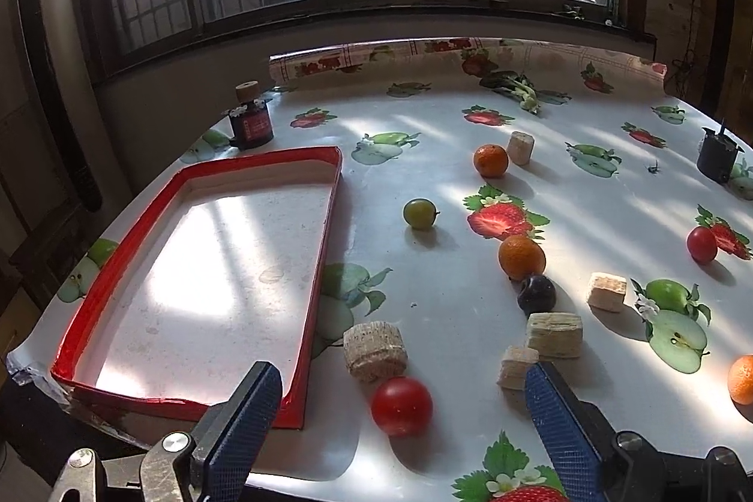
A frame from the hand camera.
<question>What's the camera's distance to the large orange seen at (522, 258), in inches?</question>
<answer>9.7 in</answer>
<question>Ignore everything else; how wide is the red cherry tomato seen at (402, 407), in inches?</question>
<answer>1.2 in</answer>
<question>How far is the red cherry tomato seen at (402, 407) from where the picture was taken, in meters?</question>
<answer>0.173 m</answer>
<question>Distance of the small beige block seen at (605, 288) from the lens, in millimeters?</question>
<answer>226 mm</answer>
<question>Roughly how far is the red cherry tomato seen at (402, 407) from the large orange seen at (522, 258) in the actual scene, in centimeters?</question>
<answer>13.3 cm</answer>
